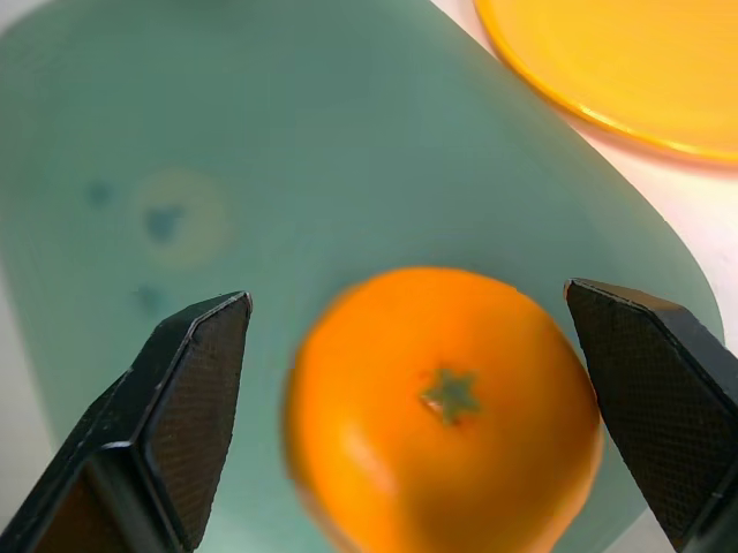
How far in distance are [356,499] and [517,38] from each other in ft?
0.69

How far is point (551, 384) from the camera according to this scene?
0.292ft

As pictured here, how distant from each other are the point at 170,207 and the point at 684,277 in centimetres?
19.2

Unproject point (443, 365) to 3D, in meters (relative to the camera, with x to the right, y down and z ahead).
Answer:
(0.015, 0.017, 0.088)

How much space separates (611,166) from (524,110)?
0.141 ft

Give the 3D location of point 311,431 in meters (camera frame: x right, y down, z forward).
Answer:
(-0.010, 0.031, 0.090)

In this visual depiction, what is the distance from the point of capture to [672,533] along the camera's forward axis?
0.07 metres

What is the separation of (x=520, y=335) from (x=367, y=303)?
0.03m

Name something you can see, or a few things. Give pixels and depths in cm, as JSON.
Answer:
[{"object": "mandarin", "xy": [443, 409], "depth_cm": 8.4}]

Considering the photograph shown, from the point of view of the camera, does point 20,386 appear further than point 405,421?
Yes

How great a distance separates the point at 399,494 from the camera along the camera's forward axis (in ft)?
0.26

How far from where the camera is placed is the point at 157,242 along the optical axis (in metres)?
0.17

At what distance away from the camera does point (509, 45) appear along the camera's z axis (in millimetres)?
208

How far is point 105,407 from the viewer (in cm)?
6.1

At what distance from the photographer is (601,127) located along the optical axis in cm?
18.8

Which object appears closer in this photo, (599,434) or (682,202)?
(599,434)

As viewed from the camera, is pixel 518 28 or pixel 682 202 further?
pixel 518 28

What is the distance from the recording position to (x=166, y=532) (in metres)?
0.06
